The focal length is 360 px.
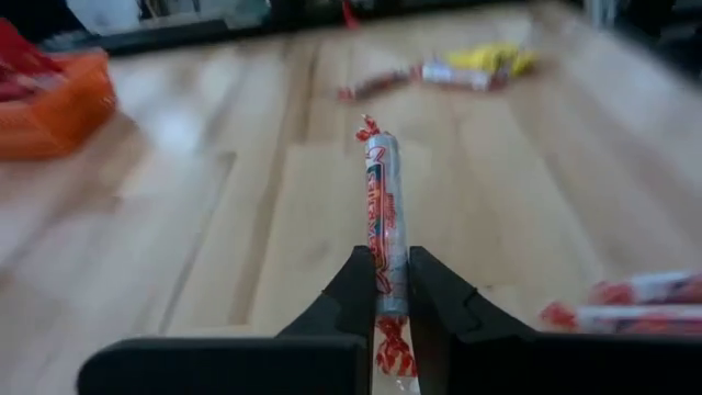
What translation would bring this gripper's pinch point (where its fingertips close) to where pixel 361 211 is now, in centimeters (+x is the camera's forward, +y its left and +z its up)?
(11.2, 0.6, 1.3)

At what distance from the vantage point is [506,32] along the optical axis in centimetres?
40.5

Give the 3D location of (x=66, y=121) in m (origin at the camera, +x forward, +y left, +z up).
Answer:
(0.312, 0.255, 0.071)

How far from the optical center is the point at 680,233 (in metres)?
0.180

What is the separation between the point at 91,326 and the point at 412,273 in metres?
0.188

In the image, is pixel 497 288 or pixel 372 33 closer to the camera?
pixel 497 288

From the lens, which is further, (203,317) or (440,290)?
(203,317)

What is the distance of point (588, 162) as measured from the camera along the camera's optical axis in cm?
22.7

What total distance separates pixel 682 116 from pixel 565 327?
0.682 feet

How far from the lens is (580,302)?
16.0 cm

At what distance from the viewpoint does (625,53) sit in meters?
0.329

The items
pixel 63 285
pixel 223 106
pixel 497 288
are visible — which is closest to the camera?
pixel 497 288

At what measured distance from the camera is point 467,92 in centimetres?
31.2

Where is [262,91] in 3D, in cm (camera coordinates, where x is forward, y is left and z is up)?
(37.0, 9.5, 11.4)

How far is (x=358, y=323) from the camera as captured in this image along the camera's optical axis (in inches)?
2.55

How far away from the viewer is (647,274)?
0.166 m

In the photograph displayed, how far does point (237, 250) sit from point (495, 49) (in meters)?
0.288

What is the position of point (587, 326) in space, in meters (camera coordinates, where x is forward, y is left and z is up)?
(0.145, -0.096, -0.052)

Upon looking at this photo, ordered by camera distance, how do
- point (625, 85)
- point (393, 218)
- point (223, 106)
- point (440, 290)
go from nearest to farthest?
point (440, 290) < point (393, 218) < point (625, 85) < point (223, 106)

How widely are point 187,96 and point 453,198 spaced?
1.042 feet

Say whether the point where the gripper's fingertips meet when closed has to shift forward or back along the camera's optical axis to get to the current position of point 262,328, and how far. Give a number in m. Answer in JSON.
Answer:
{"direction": "forward", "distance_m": 0.062}

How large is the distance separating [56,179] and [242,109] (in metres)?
0.167

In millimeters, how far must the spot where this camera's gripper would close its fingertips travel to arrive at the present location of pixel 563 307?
98

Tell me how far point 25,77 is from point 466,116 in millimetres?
393

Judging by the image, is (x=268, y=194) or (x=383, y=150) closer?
(x=383, y=150)

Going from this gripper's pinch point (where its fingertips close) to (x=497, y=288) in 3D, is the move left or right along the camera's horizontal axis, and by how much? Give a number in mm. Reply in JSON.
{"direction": "right", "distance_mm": 59}

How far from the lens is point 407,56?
0.389 metres
